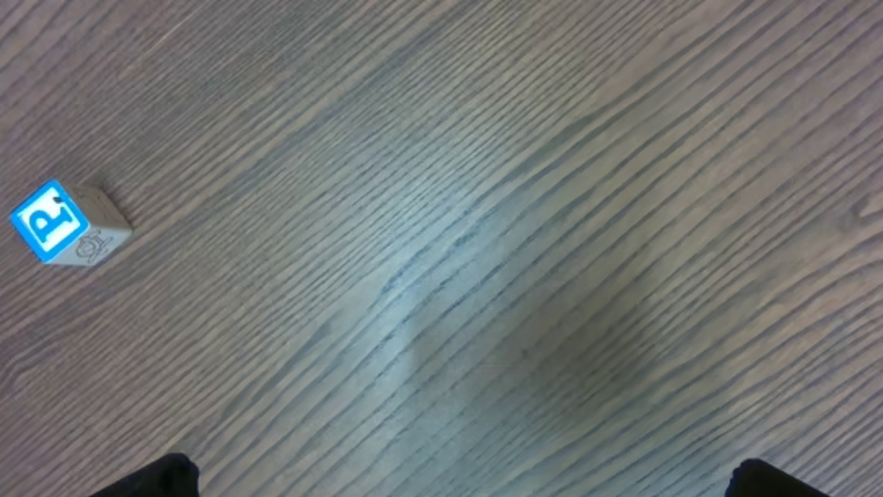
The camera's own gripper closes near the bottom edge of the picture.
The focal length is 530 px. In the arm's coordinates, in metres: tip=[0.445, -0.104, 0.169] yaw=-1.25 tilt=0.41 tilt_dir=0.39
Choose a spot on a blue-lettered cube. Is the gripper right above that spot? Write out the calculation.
Blue-lettered cube: at (69, 222)
Going straight down, the gripper lands at: (486, 353)
Error right in the picture ≈ -0.199 m
Error up in the picture ≈ 0.063 m
Picture right, in the arm's axes = (cos(yaw), sin(yaw)) = (cos(-1.25), sin(-1.25)) = (0.315, -0.949)
Picture up, in the arm's axes = (-sin(yaw), cos(yaw)) = (0.949, 0.315)
Move = error right · picture right + error up · picture up = -0.199 · (0.315, -0.949) + 0.063 · (0.949, 0.315) = (-0.003, 0.209) m
New position = tip + move = (0.445, -0.104) + (-0.003, 0.209) = (0.442, 0.105) m
Distance to move = √((-0.003)² + 0.209²) = 0.209 m
Lined up (within 0.02 m)? 0.209 ≥ 0.02, so no
